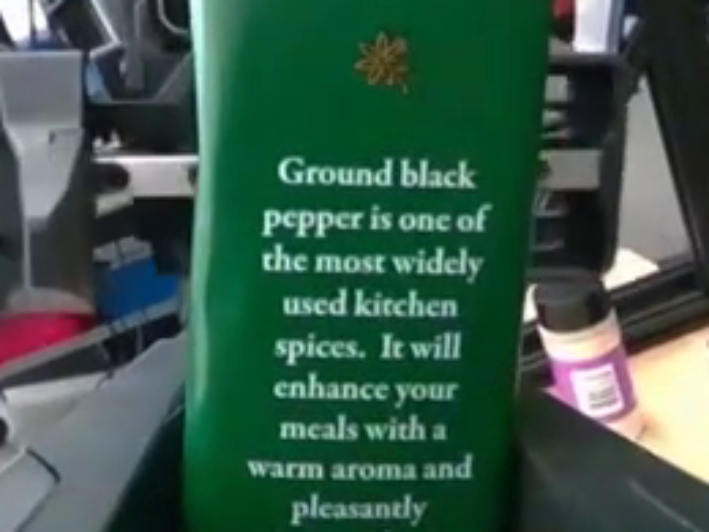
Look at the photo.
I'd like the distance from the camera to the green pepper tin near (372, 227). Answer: 2.8 inches
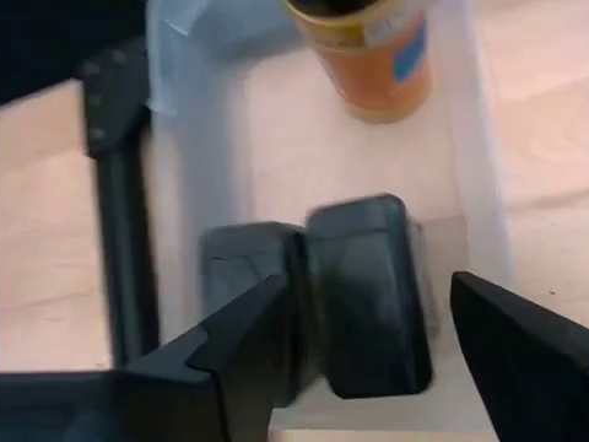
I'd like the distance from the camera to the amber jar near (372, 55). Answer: 5.3 inches
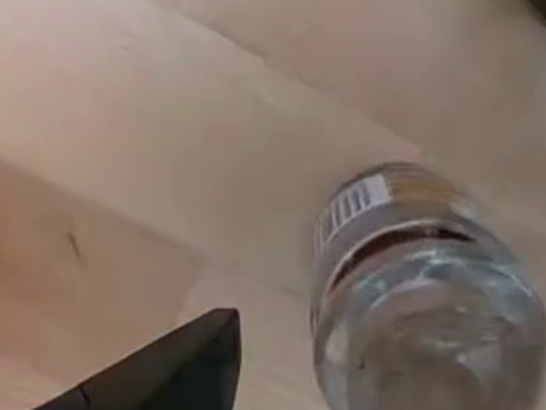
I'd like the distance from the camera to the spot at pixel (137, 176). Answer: 5.7 inches
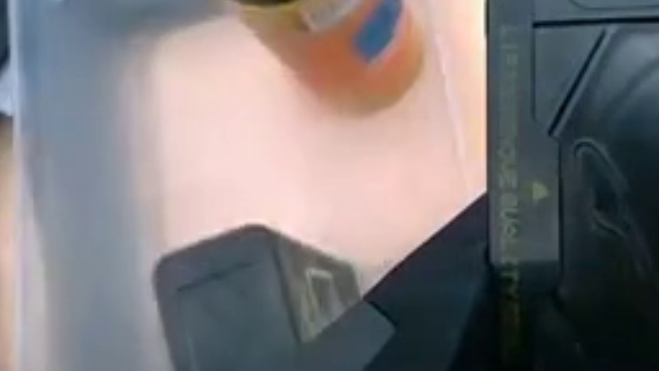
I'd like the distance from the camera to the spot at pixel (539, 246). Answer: 3.1 inches
